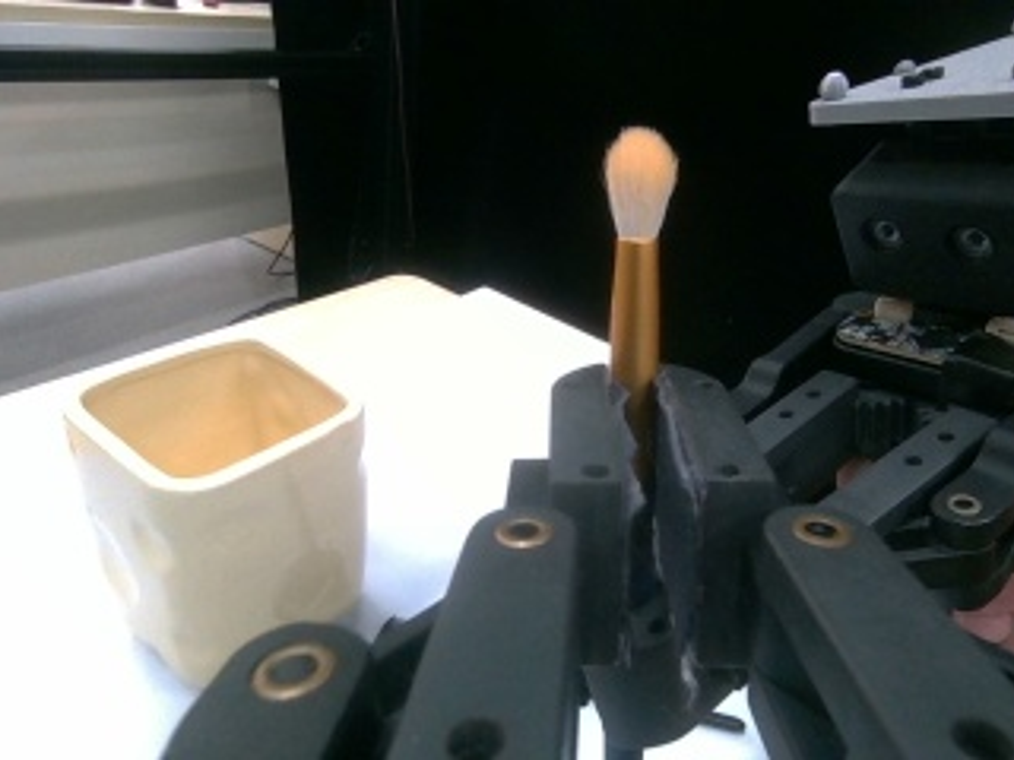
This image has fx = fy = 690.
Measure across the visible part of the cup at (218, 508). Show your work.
Actual size ≈ 10.0 cm
Opposite edges: (101, 550), (358, 460)
Size in the image = √((358 - 101)² + (550 - 460)²) = 272 px
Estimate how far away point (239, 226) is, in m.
1.63
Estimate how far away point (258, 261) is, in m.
1.97
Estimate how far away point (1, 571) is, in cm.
29.8
